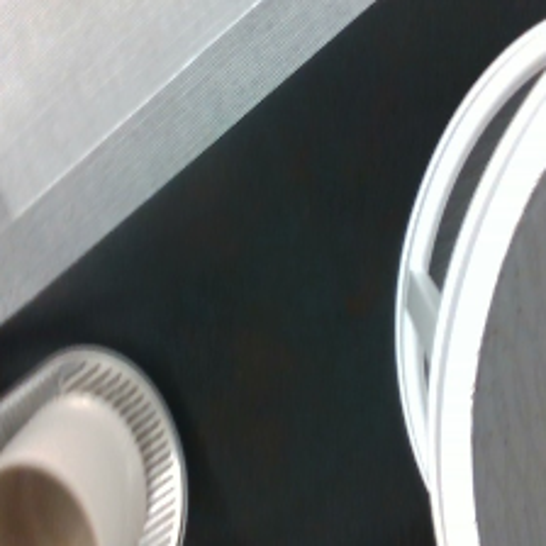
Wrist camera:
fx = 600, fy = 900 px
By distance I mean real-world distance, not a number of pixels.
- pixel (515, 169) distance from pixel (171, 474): 29.3 centimetres
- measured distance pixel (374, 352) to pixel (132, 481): 19.1 centimetres
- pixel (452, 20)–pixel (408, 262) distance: 12.1 centimetres
